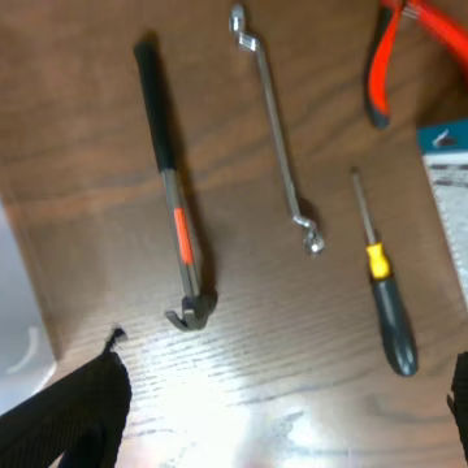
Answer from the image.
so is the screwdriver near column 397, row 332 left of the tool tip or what no
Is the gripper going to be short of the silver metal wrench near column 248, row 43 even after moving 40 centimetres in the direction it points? no
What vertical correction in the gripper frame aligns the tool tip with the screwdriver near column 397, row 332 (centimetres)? down 11.4
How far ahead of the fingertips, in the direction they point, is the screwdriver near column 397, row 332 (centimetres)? 16.7
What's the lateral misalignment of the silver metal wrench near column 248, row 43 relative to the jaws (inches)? left 1.0
